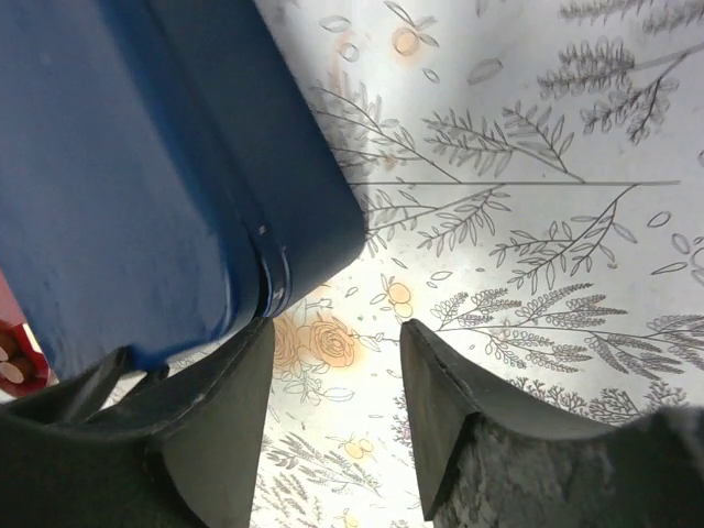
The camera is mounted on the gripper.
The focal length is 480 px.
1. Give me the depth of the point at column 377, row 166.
about 7.3 in
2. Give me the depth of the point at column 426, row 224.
about 7.2 in
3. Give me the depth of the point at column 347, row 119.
about 7.3 in
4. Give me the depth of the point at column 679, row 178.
about 5.4 in
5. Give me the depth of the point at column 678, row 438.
about 1.3 in
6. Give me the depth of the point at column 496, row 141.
about 6.3 in
